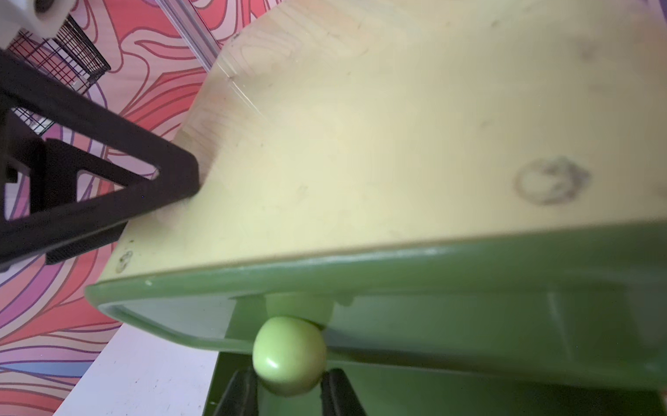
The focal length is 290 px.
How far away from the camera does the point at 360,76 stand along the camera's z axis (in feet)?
0.324

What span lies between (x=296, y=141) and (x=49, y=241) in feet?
0.280

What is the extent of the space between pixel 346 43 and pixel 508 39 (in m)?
0.061

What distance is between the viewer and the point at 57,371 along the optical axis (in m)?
0.427

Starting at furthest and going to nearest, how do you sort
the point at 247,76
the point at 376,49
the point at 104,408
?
the point at 104,408
the point at 247,76
the point at 376,49

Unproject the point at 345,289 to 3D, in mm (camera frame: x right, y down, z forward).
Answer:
(2, 19, 72)

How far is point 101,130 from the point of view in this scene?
3.90 inches

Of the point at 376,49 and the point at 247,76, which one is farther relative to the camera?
the point at 247,76

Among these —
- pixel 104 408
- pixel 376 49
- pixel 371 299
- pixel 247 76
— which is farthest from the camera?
pixel 104 408

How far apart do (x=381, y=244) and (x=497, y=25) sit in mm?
64

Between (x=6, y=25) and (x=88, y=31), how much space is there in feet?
1.493

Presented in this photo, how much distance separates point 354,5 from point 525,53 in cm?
9.2

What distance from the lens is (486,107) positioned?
6.9cm

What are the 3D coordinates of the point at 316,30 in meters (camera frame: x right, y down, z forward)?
(-0.009, -0.080, 0.145)

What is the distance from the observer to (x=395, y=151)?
0.240ft

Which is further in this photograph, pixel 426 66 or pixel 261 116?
pixel 261 116

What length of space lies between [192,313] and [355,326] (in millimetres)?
66

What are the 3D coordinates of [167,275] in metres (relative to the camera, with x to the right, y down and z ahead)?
(-0.059, 0.022, 0.096)

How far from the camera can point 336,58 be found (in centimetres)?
11.3

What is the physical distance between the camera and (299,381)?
8.3 cm

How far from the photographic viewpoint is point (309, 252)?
0.074 m

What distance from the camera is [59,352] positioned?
426mm

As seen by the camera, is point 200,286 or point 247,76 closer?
point 200,286
